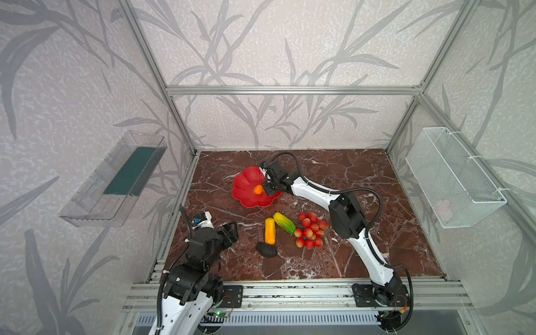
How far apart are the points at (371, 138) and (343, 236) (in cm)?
79.6
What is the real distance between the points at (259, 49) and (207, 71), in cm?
25.7
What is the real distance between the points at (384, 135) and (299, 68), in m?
0.65
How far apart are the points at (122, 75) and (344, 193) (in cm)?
87.0
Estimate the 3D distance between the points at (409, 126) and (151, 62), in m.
1.26
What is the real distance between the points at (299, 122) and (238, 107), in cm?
33.9
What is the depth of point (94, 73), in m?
0.62
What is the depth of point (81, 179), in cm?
58.6
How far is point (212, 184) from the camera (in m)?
1.08
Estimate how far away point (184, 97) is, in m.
1.00
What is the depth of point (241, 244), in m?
0.88
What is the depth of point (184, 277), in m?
0.51
